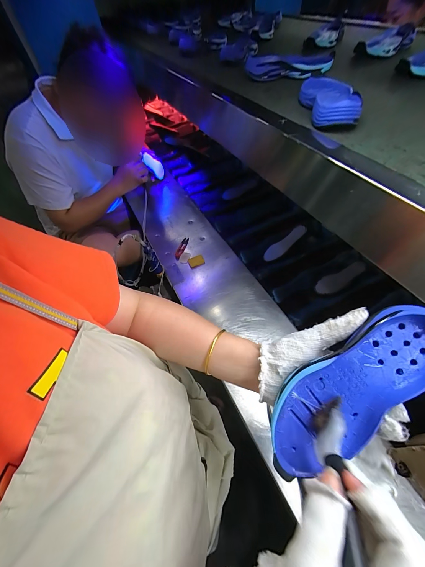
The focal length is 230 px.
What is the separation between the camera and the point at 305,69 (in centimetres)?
54.3

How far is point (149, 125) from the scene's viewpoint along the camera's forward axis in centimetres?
148.6

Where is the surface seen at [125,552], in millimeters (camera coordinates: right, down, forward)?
(-54, 168, 147)

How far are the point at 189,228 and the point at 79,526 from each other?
0.852 meters

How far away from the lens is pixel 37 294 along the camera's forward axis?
7.10 inches

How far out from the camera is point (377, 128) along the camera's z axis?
0.370m

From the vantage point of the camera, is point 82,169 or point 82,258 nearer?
point 82,258

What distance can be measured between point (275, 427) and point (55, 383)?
204 mm

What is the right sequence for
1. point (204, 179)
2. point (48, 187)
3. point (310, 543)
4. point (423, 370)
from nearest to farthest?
point (310, 543), point (423, 370), point (48, 187), point (204, 179)

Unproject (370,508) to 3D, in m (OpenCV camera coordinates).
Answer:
(0.102, 0.145, 0.152)

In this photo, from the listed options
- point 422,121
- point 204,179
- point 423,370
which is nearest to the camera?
point 423,370

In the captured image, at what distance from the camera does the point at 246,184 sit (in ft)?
3.530

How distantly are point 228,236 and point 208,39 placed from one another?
0.633 m

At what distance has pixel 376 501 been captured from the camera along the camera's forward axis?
152 millimetres

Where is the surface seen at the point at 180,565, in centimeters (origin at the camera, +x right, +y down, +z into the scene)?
(-2.5, 21.8, 18.1)

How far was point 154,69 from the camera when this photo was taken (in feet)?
2.487

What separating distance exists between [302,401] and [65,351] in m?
0.222

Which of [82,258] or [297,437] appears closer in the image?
[297,437]

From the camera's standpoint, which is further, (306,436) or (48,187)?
(48,187)

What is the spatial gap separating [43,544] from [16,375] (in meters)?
0.085

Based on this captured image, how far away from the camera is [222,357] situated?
28.4cm

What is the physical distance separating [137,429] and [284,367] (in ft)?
0.505

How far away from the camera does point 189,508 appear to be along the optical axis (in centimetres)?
21.6
